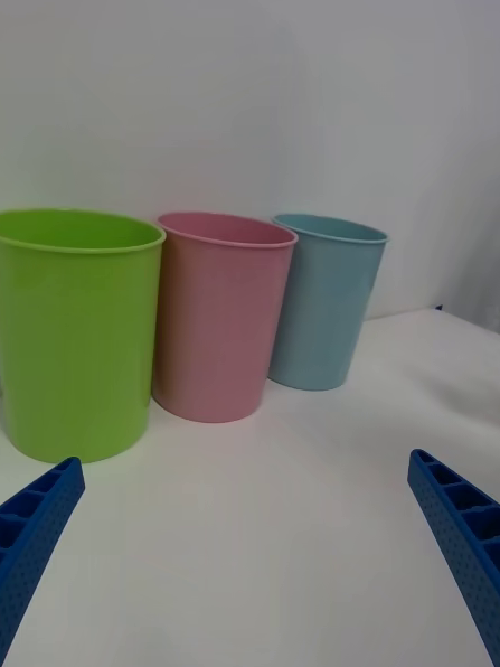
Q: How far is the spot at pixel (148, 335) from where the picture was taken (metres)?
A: 0.446 metres
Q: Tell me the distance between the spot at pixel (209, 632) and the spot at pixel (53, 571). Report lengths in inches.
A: 5.1 inches
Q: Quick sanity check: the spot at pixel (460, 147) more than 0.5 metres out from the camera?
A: yes
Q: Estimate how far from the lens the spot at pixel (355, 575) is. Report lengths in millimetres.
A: 364 millimetres
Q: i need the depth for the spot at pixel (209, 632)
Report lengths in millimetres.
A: 306 millimetres
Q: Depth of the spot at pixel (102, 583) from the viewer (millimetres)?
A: 330 millimetres
